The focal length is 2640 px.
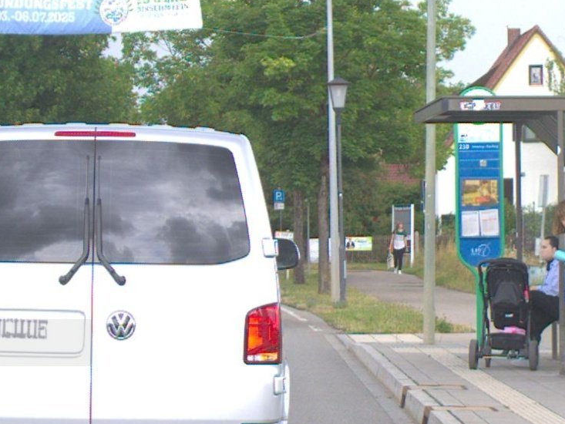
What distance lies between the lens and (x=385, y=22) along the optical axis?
5585cm

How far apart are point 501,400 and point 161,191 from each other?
9470mm

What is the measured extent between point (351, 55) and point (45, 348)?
4380cm

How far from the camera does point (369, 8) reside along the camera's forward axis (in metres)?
55.4

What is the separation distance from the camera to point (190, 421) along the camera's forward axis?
1187 centimetres

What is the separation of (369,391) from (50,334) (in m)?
12.9

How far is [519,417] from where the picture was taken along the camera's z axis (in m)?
19.1

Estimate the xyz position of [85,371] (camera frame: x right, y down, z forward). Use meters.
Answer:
(-0.88, 0.71, 11.84)

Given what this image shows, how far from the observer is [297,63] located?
5401 centimetres

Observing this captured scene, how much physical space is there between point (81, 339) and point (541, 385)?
11.7 m

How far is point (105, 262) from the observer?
11.9 metres

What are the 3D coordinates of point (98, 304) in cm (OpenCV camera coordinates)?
(-83, 42, 1190)

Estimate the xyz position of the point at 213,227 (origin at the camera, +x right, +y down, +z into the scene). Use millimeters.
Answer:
(-307, 70, 11835)

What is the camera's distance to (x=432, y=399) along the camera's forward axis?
70.5 feet

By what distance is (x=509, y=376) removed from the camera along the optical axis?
24419 millimetres

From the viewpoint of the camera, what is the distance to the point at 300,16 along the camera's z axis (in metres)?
54.5
